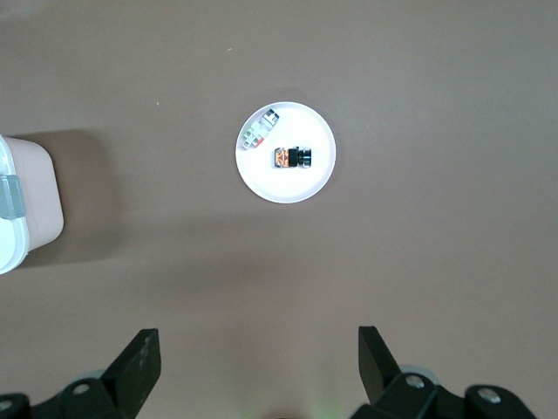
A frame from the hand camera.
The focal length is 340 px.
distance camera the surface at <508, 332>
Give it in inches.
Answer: 26.8in from the camera.
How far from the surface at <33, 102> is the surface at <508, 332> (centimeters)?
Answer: I'd say 103.6cm.
